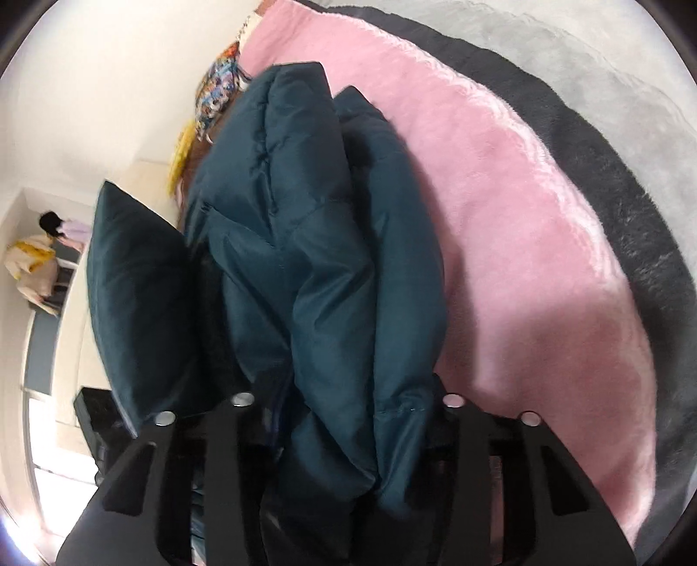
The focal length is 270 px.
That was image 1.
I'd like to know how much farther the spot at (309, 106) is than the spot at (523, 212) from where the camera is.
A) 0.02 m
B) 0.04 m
B
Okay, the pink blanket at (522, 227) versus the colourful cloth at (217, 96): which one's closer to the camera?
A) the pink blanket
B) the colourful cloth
A
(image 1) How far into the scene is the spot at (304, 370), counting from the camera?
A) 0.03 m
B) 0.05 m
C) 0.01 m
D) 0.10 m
D
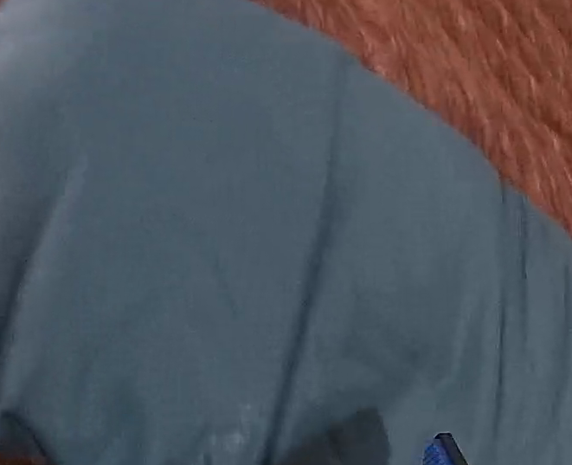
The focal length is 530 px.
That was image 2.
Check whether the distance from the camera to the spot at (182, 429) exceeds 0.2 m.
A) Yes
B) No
B
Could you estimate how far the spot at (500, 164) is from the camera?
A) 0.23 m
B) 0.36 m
A
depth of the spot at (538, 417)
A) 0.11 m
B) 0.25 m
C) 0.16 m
C
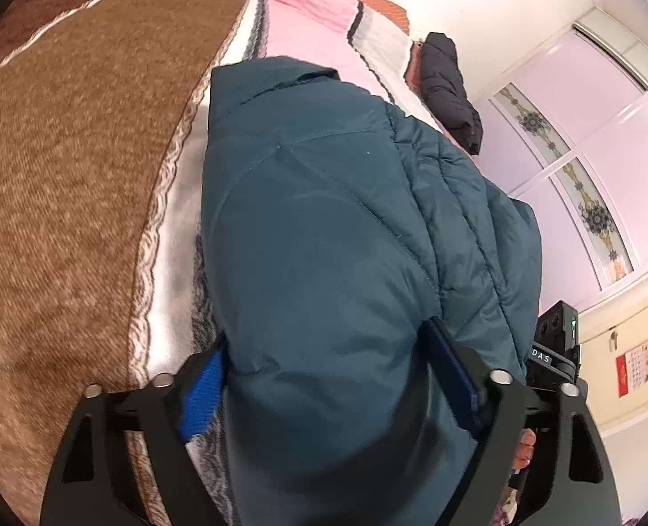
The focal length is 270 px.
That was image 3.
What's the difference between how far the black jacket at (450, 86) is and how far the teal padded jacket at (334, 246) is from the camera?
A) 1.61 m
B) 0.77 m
B
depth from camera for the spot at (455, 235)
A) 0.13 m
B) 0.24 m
A
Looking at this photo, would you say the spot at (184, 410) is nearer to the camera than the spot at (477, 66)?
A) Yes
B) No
A
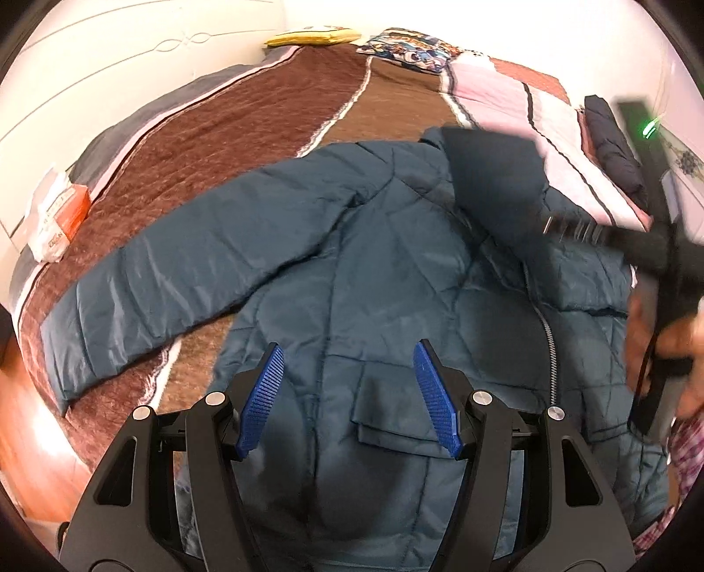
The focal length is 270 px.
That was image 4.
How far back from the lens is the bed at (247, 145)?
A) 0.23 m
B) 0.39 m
B
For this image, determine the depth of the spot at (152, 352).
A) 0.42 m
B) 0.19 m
B
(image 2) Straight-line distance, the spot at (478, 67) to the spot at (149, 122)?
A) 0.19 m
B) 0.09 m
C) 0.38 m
A
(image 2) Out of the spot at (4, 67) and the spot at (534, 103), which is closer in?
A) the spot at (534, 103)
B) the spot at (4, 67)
B
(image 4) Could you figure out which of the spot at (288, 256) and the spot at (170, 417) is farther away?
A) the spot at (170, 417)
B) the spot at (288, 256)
B
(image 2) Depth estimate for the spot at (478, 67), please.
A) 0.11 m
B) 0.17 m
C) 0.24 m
C
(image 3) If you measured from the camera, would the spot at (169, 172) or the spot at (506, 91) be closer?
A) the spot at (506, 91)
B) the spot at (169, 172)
B
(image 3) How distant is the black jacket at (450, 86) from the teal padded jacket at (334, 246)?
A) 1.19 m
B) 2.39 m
A
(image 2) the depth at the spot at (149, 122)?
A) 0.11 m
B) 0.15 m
A
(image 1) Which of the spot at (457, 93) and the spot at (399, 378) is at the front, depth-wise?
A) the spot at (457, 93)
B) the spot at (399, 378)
B
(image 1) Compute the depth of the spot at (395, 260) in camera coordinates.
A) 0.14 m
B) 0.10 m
B
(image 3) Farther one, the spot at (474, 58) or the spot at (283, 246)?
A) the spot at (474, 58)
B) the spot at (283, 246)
A
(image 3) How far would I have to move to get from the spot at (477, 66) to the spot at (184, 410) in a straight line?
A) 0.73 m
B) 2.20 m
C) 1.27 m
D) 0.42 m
B
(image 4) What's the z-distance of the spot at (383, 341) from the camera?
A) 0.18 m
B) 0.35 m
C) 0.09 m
A
